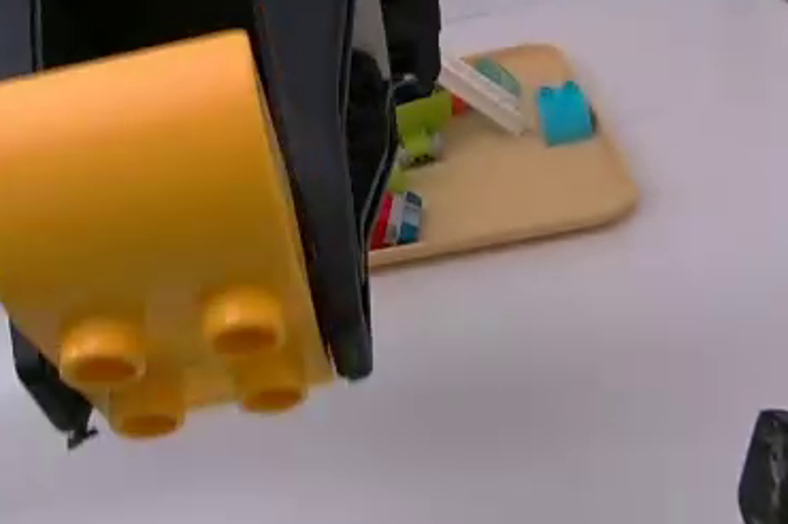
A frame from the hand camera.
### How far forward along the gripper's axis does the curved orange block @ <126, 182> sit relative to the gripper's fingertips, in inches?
0.3

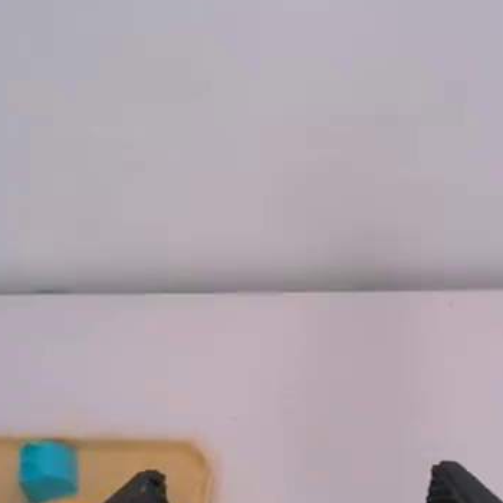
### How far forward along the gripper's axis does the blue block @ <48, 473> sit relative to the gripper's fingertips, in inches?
8.8

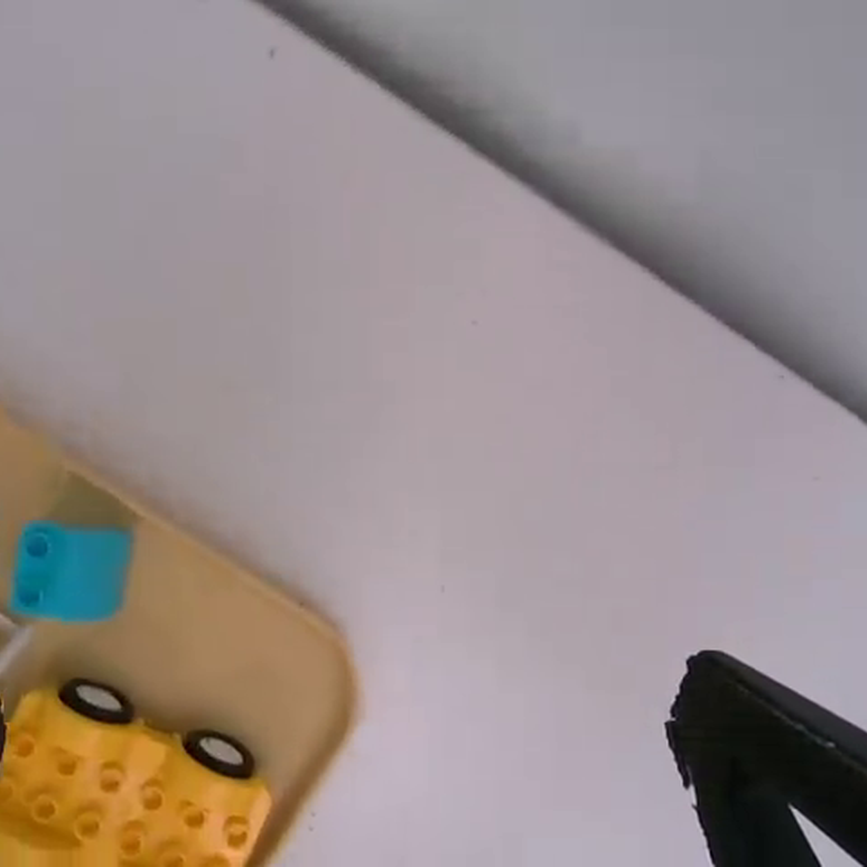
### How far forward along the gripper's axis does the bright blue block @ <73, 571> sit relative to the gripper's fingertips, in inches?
5.1

